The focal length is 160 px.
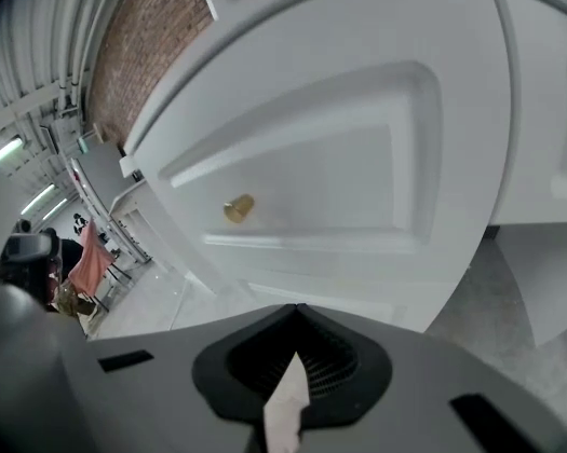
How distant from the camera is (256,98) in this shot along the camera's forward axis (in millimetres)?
87

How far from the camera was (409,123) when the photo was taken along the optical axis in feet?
0.206

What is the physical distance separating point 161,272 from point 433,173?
2043 millimetres

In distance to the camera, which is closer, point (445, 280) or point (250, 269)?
point (445, 280)

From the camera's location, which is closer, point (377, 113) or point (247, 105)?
point (377, 113)

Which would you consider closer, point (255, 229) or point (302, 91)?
point (302, 91)

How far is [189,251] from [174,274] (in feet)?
2.678

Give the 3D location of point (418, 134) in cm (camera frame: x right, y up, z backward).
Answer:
(7.0, 5.0, -6.4)

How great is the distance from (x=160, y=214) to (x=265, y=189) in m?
0.798

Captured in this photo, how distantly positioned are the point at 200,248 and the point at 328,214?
0.250 metres

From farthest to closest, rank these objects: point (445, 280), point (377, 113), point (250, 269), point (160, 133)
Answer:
point (250, 269)
point (160, 133)
point (445, 280)
point (377, 113)

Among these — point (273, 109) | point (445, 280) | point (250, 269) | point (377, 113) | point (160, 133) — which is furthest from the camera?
point (250, 269)

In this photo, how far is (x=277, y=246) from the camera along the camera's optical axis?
0.180 meters

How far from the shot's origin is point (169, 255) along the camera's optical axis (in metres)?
0.924

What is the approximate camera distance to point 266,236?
0.587 feet

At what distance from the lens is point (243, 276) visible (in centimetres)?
28.0

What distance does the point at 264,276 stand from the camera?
246mm

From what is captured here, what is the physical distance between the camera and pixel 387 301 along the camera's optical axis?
166 mm

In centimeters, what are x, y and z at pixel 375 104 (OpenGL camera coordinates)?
(4.6, 6.3, -6.5)

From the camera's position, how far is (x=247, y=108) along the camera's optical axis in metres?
0.094

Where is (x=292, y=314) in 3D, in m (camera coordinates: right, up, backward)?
(0.005, -0.052, -0.090)

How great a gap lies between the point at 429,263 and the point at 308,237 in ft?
0.368

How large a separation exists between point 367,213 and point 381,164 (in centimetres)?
3.7
